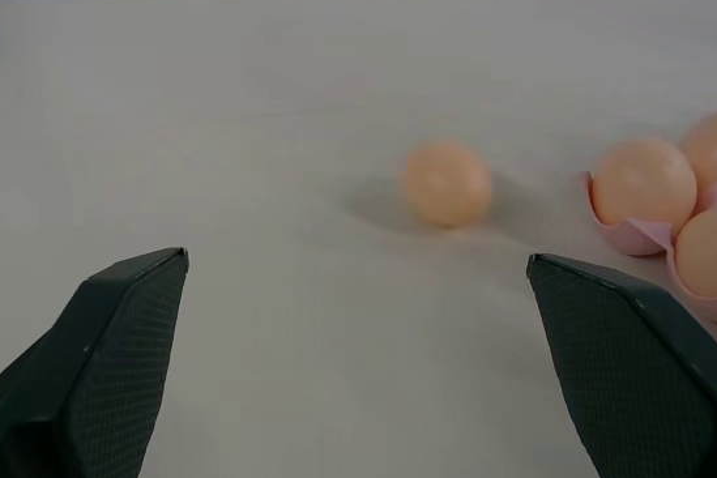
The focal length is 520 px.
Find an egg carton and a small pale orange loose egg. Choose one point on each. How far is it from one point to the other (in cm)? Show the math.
Egg carton: at (653, 231), depth ~ 22.2 cm
Small pale orange loose egg: at (446, 180), depth ~ 23.9 cm
Offset across the image ~ 9.0 cm
Depth offset = 23.9 - 22.2 = 1.7 cm
Total distance = sqrt(offset across the image**2 + depth offset**2) = sqrt(9.0**2 + 1.7**2) = 9.2 cm
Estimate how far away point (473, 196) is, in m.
0.240
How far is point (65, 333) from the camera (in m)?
0.065
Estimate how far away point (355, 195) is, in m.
0.274
